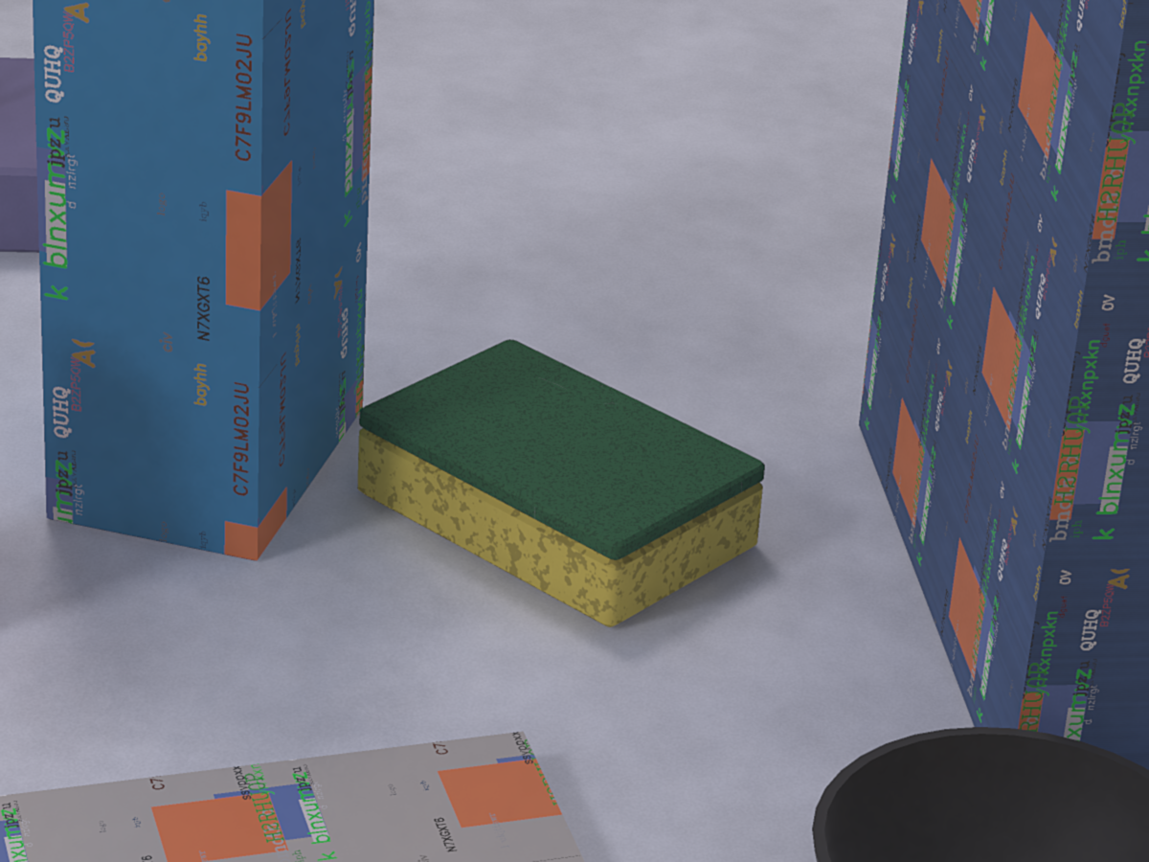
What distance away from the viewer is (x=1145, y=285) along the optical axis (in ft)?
2.589

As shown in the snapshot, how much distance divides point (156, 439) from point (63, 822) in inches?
5.90

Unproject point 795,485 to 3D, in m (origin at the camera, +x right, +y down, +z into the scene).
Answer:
(0.067, 0.016, 1.003)

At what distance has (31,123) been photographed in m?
1.120

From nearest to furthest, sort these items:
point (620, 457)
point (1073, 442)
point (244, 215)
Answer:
point (1073, 442)
point (244, 215)
point (620, 457)

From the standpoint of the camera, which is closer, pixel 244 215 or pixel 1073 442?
pixel 1073 442

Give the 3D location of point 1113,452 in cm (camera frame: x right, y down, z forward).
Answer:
(13.2, 0.5, 81.2)

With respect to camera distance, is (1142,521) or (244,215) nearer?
(1142,521)

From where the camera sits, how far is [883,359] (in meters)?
1.000

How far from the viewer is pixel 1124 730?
85.6cm

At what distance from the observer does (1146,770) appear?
0.827 meters

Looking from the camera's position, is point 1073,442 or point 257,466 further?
point 257,466

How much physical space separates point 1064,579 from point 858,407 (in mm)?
224

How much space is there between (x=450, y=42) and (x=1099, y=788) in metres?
0.534

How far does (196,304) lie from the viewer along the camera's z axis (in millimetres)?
912

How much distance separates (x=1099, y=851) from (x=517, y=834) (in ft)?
0.479

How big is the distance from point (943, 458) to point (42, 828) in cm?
27.4

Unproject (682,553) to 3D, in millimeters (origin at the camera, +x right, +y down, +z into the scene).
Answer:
(31, 35, 939)

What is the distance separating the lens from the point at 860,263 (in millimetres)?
1133

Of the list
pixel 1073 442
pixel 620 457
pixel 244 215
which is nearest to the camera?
pixel 1073 442

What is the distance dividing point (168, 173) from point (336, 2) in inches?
2.84

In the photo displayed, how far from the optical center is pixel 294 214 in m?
0.921

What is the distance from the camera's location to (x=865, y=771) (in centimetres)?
82.3
